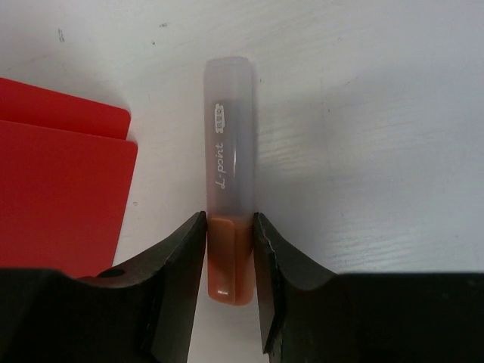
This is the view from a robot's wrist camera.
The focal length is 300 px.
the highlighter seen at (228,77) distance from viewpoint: 135 millimeters
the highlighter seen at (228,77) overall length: 116 millimeters
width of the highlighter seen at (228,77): 22 millimeters
